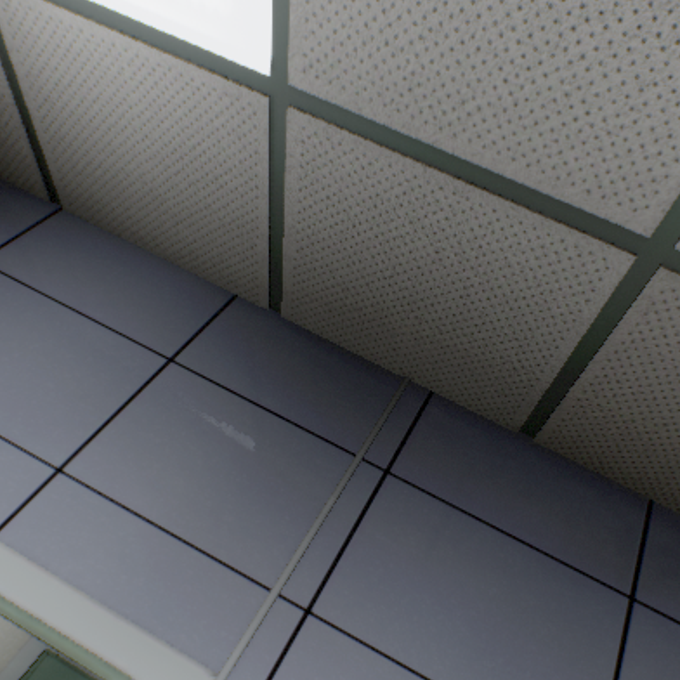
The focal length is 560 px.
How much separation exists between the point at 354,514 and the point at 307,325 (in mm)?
740

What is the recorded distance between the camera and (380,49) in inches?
51.8

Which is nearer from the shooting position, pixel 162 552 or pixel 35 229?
pixel 162 552

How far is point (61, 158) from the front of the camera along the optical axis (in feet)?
7.06

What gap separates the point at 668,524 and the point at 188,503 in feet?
4.94

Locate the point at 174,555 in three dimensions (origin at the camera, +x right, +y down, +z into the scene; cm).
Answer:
(-44, 59, 146)

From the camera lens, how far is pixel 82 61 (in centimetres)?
180

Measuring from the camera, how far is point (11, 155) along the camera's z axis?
2.29 meters

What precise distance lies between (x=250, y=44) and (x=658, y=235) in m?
1.07

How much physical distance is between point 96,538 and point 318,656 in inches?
26.4

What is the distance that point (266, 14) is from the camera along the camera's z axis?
1.41 metres

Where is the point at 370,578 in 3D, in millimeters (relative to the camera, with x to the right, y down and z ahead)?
(85, 668, 1468)

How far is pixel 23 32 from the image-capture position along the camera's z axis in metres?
1.85

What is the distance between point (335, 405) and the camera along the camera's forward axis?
1854 mm

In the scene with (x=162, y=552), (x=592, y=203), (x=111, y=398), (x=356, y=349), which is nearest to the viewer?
(x=592, y=203)

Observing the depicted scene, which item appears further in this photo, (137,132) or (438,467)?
(137,132)

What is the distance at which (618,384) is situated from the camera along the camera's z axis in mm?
1519

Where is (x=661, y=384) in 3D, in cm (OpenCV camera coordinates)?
(88, 12, 145)

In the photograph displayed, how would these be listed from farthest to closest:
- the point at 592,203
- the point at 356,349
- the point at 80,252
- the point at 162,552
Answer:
1. the point at 80,252
2. the point at 356,349
3. the point at 162,552
4. the point at 592,203

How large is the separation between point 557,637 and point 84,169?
7.13 feet

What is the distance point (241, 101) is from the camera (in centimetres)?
159

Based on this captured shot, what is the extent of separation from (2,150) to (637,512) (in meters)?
2.63

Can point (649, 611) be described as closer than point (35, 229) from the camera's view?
Yes
